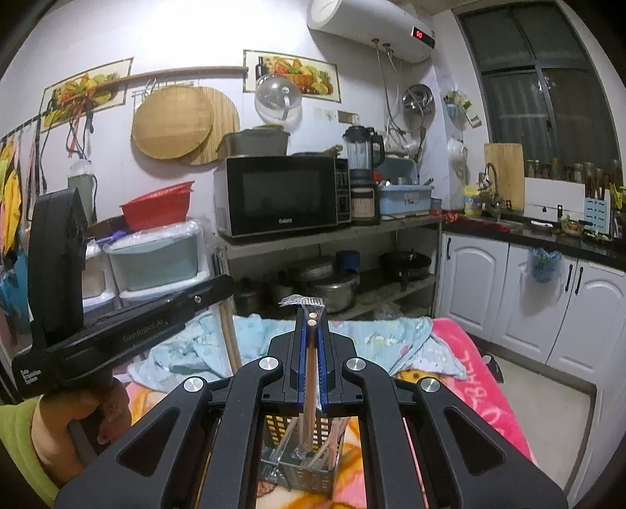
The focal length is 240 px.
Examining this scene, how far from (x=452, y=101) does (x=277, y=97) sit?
4.110ft

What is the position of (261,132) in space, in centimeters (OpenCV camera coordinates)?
(-15.7, -40.2, 69.1)

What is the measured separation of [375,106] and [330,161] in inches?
34.80

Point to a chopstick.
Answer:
[231, 337]

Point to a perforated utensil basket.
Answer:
(300, 470)

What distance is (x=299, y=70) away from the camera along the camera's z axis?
104.8 centimetres

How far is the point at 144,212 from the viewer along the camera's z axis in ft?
2.01

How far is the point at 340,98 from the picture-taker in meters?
1.20

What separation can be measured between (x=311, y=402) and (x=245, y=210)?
0.69m

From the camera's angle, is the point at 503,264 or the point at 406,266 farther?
the point at 406,266

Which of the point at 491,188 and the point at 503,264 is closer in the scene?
the point at 503,264

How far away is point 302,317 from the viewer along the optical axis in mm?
114

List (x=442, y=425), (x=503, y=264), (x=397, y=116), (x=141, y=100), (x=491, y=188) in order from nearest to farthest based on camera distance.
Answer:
1. (x=442, y=425)
2. (x=141, y=100)
3. (x=503, y=264)
4. (x=491, y=188)
5. (x=397, y=116)

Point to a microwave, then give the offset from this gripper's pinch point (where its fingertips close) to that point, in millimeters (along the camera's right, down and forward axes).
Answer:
[282,196], offset (-95, -236, 643)

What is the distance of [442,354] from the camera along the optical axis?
45.5 centimetres

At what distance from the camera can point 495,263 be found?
3.190 ft

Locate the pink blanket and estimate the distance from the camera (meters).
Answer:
(473, 388), 0.336 meters

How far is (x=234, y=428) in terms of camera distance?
4.9cm

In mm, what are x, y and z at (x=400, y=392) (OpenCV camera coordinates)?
(30, 46, 68)

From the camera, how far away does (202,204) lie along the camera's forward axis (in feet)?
3.22

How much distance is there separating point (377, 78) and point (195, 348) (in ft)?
5.90
